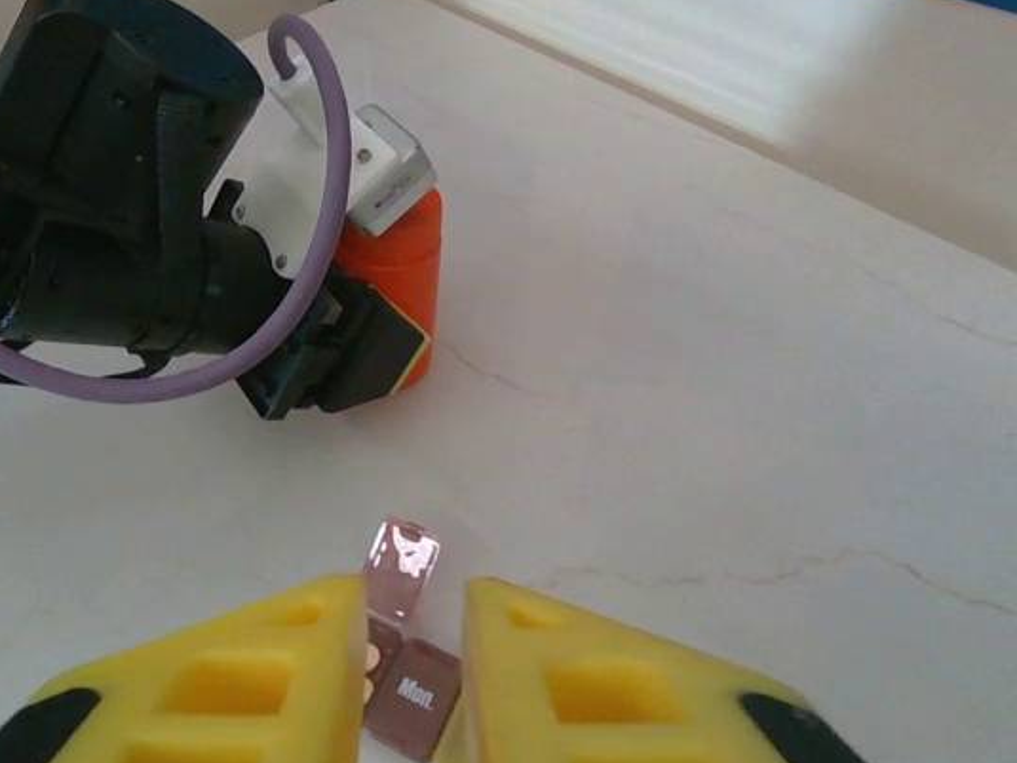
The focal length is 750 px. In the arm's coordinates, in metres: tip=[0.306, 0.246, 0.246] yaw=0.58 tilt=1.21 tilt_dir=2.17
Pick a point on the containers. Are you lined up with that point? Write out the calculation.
Containers: at (415, 701)
Going straight down, the gripper lands: below the image
Gap right in the image ≈ -0.007 m
Gap up in the image ≈ 0.053 m
Image right, in the arm's axes = (cos(yaw), sin(yaw)) = (cos(0.58), sin(0.58)) = (0.836, 0.548)
Image up, in the arm's axes = (-sin(yaw), cos(yaw)) = (-0.548, 0.836)
Move = gap right × image right + gap up × image up = -0.007 × (0.836, 0.548) + 0.053 × (-0.548, 0.836) = (-0.035, 0.040) m
Target = tip + move = (0.306, 0.246) + (-0.035, 0.040) = (0.271, 0.286) m
Length of the move = √((-0.035)² + 0.040²) = 0.053 m
Lined up (within 0.02 m)? 0.053 ≥ 0.02, so no
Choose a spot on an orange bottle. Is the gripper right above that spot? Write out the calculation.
Orange bottle: at (400, 257)
Going straight down, the gripper lands: below the image
Gap right in the image ≈ -0.012 m
Gap up in the image ≈ 0.217 m
Image right, in the arm's axes = (cos(yaw), sin(yaw)) = (cos(0.58), sin(0.58)) = (0.836, 0.548)
Image up, in the arm's axes = (-sin(yaw), cos(yaw)) = (-0.548, 0.836)
Move = gap right × image right + gap up × image up = -0.012 × (0.836, 0.548) + 0.217 × (-0.548, 0.836) = (-0.129, 0.175) m
Target = tip + move = (0.306, 0.246) + (-0.129, 0.175) = (0.177, 0.421) m
Length of the move = √((-0.129)² + 0.175²) = 0.217 m
Lined up (within 0.02 m)? 0.217 ≥ 0.02, so no
